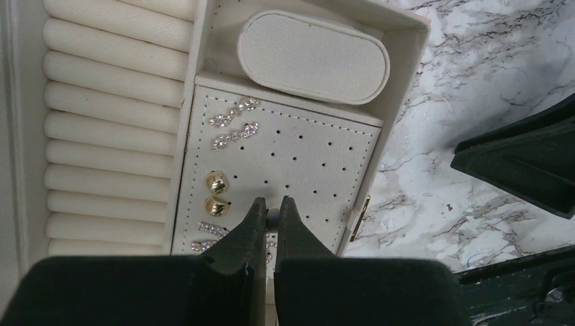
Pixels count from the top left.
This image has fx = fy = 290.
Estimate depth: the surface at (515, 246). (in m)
around 0.336 metres
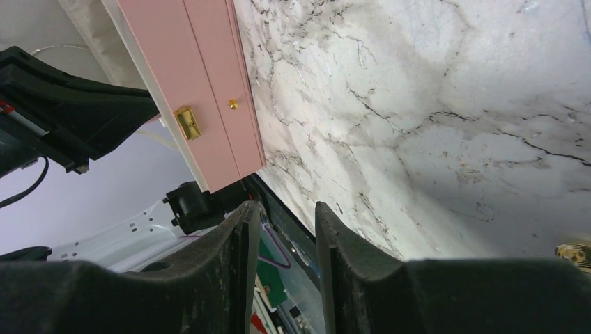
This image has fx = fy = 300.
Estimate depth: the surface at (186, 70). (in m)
around 0.250 metres
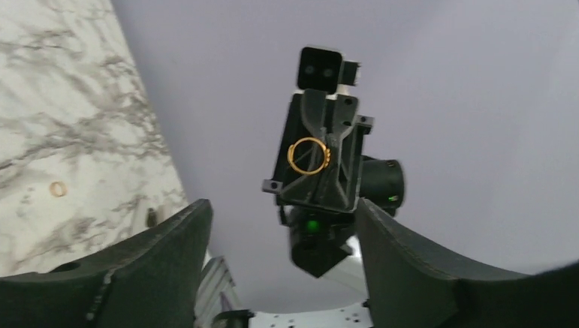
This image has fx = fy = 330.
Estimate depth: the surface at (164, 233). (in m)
around 0.101 metres
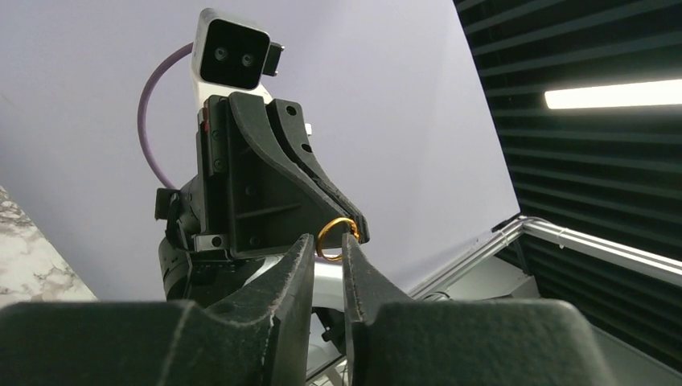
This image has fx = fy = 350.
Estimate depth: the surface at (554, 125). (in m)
around 2.225 metres
